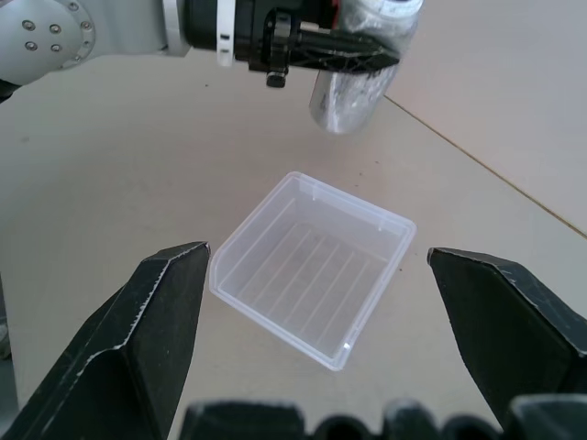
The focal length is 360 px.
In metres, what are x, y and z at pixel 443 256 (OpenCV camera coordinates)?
(0.042, 0.010, 0.097)

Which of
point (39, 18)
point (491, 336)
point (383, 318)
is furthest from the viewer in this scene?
point (383, 318)

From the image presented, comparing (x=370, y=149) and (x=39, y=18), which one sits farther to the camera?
(x=370, y=149)

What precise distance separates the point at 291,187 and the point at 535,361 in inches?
8.46

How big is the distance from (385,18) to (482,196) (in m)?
0.179

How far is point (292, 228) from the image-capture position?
29.4cm

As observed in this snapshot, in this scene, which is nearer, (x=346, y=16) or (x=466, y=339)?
(x=466, y=339)

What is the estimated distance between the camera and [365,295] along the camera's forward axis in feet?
0.842

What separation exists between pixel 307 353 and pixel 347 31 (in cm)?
19.6

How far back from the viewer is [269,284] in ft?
0.872

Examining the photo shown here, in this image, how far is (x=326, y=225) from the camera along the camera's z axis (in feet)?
0.947

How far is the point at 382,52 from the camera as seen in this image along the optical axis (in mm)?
218

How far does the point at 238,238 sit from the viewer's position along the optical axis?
0.235m

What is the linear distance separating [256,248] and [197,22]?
14.7cm

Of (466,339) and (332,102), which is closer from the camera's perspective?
(466,339)

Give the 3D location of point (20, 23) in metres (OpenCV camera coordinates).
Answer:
(-0.134, -0.098, 0.180)

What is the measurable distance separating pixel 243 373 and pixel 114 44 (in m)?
0.213

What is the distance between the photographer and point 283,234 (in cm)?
28.7

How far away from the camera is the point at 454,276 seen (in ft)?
0.301

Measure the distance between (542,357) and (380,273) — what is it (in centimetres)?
20.6

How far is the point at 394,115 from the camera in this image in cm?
37.6

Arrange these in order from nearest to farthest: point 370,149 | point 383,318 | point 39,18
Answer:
point 39,18
point 383,318
point 370,149

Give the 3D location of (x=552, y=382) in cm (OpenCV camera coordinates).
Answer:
(4.5, 2.8, 6.2)
